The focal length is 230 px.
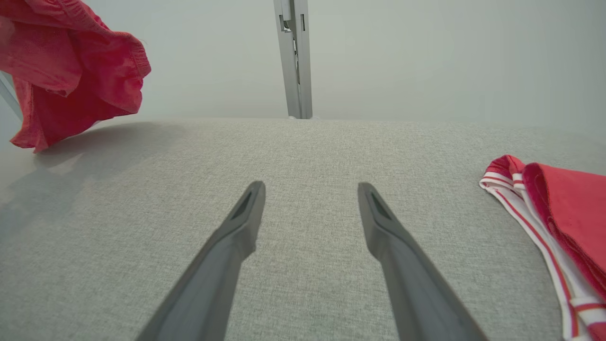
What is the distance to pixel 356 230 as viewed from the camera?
0.196 m

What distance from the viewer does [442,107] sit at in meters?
0.616

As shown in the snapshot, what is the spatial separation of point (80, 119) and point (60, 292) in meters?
0.313

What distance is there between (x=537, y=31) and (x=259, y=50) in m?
0.645

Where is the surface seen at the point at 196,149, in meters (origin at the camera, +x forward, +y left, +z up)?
(0.322, 0.146, 0.028)

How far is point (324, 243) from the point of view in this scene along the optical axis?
0.188 metres

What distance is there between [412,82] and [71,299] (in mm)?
704

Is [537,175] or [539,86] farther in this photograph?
[539,86]

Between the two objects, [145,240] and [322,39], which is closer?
[145,240]

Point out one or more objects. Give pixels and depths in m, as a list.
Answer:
- metal post [293,57]: 0.614 m
- garment [71,70]: 0.285 m

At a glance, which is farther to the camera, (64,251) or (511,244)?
(64,251)

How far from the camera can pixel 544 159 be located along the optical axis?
0.263 metres

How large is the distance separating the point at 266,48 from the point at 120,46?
0.375 metres

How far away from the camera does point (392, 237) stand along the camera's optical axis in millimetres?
77

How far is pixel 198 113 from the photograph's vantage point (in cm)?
76.6

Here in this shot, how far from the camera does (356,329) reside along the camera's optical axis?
0.465ft

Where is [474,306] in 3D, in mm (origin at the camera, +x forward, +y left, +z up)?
(146, -111, -88)

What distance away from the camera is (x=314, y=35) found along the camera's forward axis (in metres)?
0.573
